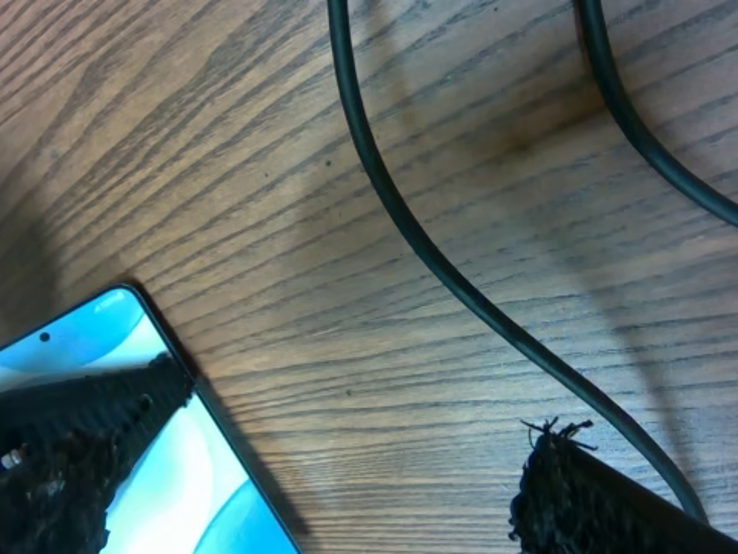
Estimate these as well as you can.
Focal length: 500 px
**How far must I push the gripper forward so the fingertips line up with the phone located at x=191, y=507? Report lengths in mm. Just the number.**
87

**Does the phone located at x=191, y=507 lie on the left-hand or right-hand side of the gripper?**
left

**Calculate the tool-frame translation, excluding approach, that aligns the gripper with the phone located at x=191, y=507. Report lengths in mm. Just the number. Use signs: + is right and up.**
[-60, -116]

